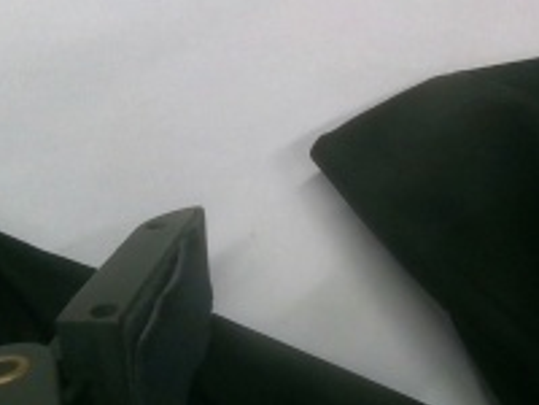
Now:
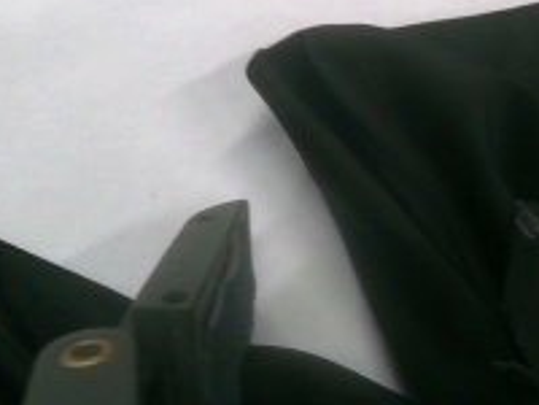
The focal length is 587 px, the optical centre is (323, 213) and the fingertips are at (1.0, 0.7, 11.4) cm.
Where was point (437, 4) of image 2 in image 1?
[508, 45]
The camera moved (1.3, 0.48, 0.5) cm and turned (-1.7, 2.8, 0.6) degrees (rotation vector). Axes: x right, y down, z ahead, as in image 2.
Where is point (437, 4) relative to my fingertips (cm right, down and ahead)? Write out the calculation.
Same point in image 1: (508, 45)
Lens distortion: small
Corrected for the turn = (508, 45) rotated by (1.7, -2.8, -0.6) degrees = (477, 27)
Shift in x = 477 - 437 = 40 px
Pixels from centre = 477 - 323 = 154 px
Depth = (focal length · move right - pixels from centre · move ahead) / shift = (587 · 1.3 - 154 · 0.5) / 40 = (763.1 - 77) / 40 = 686.1 / 40 = 17.2 cm
Right of the camera = (x - centre x) · depth / focal length = (437 - 323) · 17.2 / 587 = 3.3 cm
Down from the camera = (y - centre y) · depth / focal length = (4 - 213) · 17.2 / 587 = -6.1 cm
From the fingertips = (right, down, depth) - fingertips = (3.3, -6.1, 17.2) - (1.0, 0.7, 11.4) = (2.3, -6.8, 5.8) cm
Would the fingertips close on that exact spot? no
